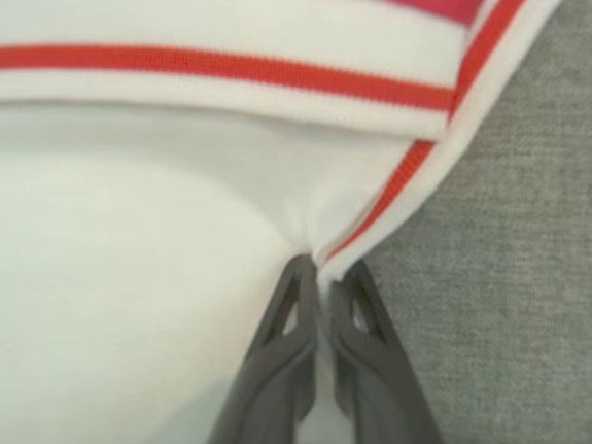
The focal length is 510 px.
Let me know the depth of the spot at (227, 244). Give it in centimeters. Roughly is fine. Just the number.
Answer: 9
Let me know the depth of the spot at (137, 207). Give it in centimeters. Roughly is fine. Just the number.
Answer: 9
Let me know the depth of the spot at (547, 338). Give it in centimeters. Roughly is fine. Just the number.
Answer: 9
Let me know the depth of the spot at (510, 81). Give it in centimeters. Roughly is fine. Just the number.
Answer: 9
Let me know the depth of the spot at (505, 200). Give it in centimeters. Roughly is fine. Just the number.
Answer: 9
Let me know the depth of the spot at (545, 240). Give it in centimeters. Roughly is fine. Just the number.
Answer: 9
